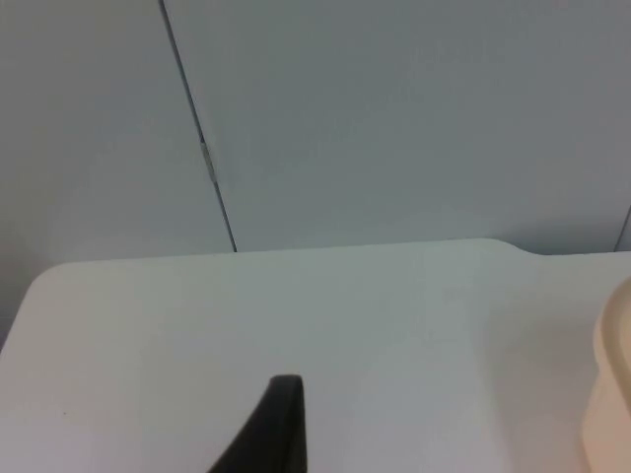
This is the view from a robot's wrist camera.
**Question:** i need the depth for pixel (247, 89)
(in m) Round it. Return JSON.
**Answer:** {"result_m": 0.49}

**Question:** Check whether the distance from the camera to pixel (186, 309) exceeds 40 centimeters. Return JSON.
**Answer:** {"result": true}

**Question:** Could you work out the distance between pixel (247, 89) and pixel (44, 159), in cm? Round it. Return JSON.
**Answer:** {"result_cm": 20}

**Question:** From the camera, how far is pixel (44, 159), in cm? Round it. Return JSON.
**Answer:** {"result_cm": 55}

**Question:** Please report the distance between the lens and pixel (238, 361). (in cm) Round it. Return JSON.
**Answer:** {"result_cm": 55}

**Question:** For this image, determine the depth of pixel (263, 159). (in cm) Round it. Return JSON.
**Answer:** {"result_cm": 55}

